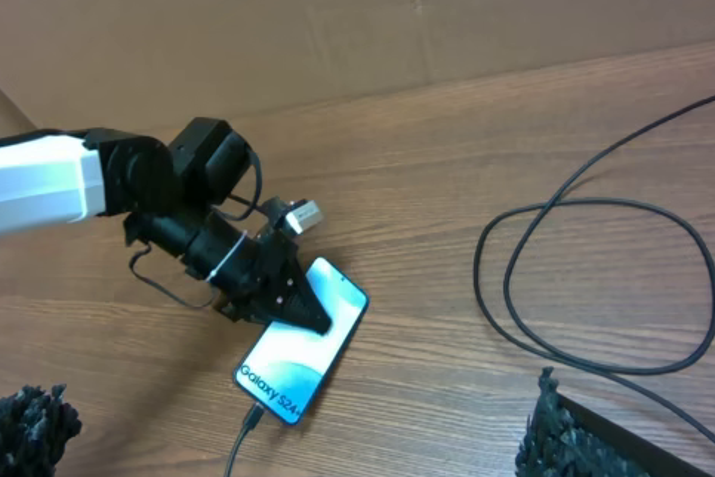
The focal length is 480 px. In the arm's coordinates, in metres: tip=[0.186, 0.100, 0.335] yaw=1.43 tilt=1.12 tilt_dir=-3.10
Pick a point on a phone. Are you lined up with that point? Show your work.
Phone: pixel (292, 357)
Spot straight below the gripper: below the picture
Error right in the picture: about -0.125 m
Error up in the picture: about 0.160 m
Picture right, in the arm's axes = (cos(yaw), sin(yaw)) = (cos(1.43), sin(1.43)) = (0.140, 0.990)
Picture up, in the arm's axes = (-sin(yaw), cos(yaw)) = (-0.990, 0.140)
Move = error right * picture right + error up * picture up = -0.125 * (0.140, 0.990) + 0.160 * (-0.990, 0.140) = (-0.176, -0.101) m
New position = tip + move = (0.186, 0.100) + (-0.176, -0.101) = (0.010, -0.001) m
Length of the move = sqrt((-0.176)^2 + (-0.101)^2) = 0.203 m
Lined up (within 0.02 m)? 0.203 >= 0.02, so no
